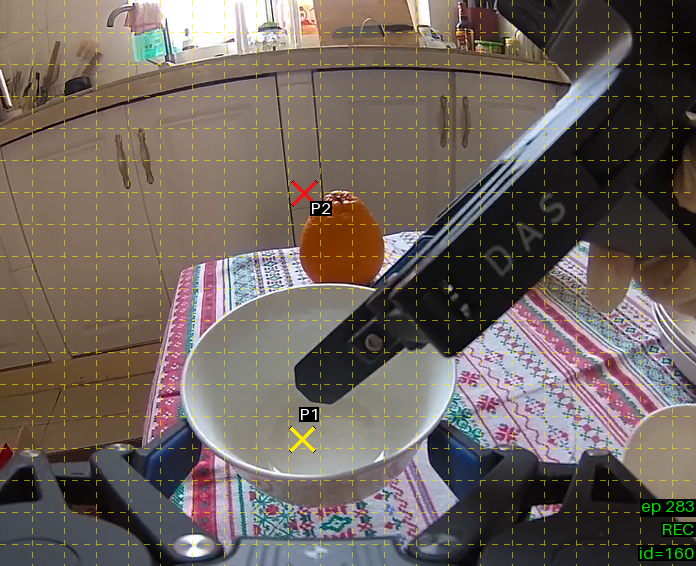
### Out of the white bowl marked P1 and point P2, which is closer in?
Closer: the white bowl marked P1

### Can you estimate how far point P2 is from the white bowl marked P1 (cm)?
I get 94.1 cm.

